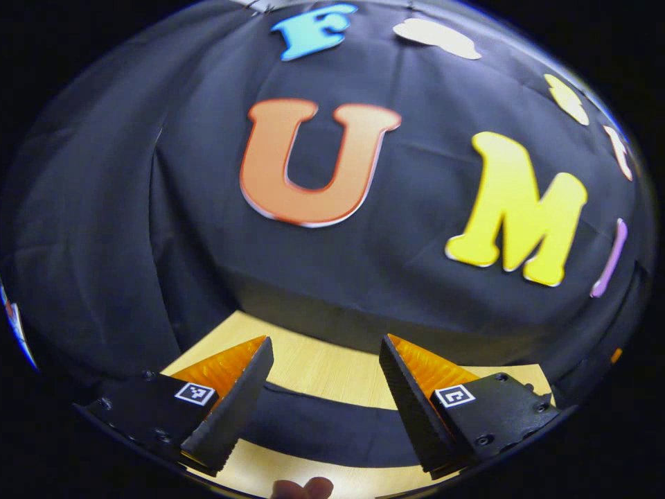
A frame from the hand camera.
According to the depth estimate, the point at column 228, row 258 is 0.499 m from the camera.
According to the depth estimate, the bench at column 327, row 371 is 0.422 m from the camera.
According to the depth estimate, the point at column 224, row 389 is 0.073 m from the camera.
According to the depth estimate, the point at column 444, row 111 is 0.302 m from the camera.
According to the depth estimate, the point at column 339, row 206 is 0.417 m from the camera.
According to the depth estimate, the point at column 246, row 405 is 0.079 m from the camera.
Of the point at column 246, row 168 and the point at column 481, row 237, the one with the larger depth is the point at column 246, row 168.
